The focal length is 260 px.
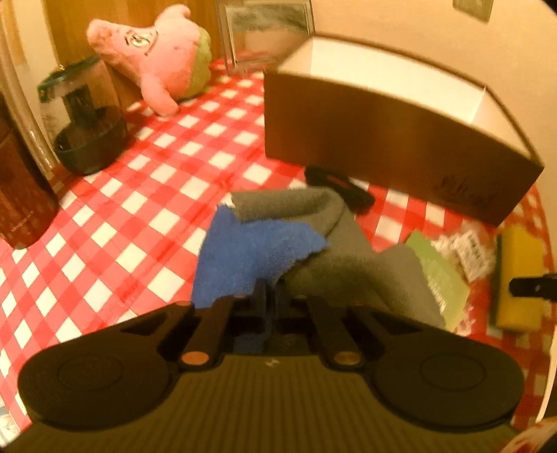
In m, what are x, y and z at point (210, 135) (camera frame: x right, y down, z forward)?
(-0.090, -0.125, 0.356)

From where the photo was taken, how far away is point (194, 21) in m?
0.438

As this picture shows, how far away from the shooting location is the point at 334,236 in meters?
0.222

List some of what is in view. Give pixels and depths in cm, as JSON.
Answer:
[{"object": "blue cloth", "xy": [251, 258], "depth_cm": 19.0}, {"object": "pink plush toy", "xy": [156, 59], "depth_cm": 32.3}, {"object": "dark jar", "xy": [87, 122], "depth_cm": 26.2}, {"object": "grey cloth", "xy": [348, 251], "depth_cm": 19.9}, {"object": "open box", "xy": [383, 139], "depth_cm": 24.4}]

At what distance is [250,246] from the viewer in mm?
200

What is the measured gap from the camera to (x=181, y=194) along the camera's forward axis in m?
0.287

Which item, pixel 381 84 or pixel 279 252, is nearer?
pixel 279 252

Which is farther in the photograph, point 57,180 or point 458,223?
point 57,180

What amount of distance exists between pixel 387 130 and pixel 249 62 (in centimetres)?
38.7

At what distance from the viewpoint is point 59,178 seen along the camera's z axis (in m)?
0.310

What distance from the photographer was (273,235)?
7.83 inches

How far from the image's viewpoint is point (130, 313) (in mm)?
200

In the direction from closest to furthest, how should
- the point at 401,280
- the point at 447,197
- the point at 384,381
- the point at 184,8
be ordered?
the point at 384,381, the point at 401,280, the point at 447,197, the point at 184,8

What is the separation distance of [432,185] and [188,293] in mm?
285

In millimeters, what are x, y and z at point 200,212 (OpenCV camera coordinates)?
(-77, -9, 271)

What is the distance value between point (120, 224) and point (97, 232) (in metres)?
0.033

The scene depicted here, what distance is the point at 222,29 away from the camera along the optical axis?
411mm

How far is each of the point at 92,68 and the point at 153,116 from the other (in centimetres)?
16.8
